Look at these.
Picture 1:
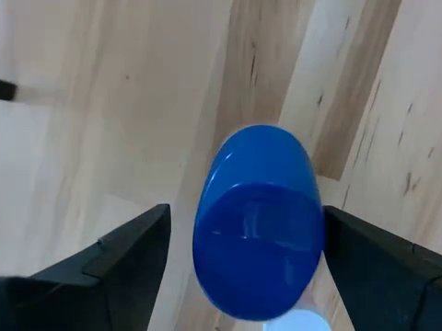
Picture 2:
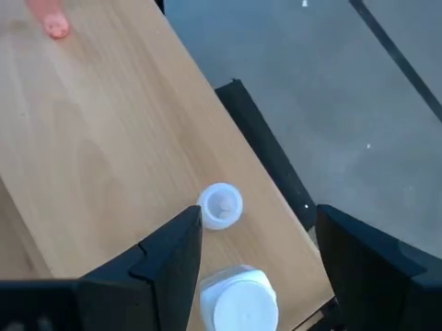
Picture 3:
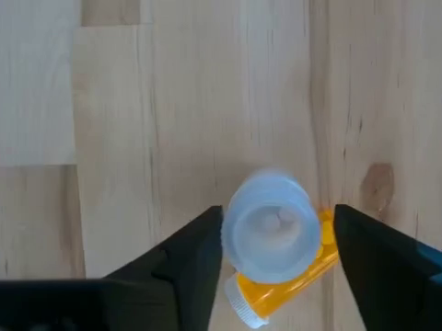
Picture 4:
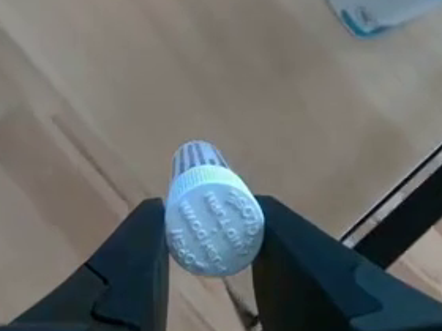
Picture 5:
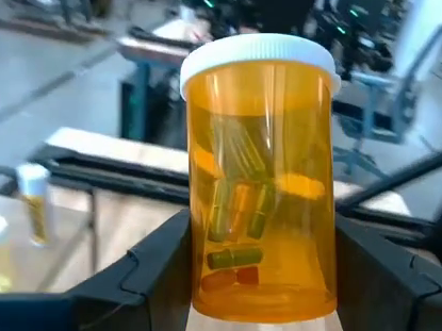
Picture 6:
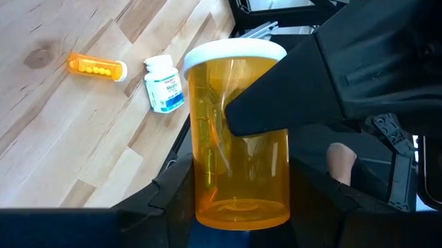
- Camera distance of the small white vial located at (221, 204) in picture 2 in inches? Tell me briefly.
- It's roughly 8.2 inches from the lens.
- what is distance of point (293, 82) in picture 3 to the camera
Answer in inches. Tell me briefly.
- Approximately 5.5 inches.
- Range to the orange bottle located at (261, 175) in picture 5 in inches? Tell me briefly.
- The depth is 3.4 inches.
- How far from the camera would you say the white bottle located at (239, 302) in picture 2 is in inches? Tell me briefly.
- 6.9 inches from the camera.
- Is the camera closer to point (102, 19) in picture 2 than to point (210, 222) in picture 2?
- No.
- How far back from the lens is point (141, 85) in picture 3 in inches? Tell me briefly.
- Point (141, 85) in picture 3 sits about 6.0 inches away.
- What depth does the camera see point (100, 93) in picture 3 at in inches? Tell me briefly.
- 6.1 inches.
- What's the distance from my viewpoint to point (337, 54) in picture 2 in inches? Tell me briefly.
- 59.7 inches from the camera.
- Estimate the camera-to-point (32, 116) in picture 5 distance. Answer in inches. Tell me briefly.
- I'd estimate 102.9 inches.
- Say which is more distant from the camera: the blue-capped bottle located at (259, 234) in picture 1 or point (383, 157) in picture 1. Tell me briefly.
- Point (383, 157) in picture 1 is further.
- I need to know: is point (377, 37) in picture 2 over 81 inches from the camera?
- No.
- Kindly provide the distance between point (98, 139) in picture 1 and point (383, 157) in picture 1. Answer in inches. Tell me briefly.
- Around 6.7 inches.
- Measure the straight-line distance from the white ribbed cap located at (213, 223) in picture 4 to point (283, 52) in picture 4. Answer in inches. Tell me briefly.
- Somewhere around 4.1 inches.
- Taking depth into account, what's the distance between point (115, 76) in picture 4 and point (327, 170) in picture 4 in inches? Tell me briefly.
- Roughly 3.2 inches.
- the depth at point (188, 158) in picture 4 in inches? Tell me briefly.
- 4.6 inches or so.
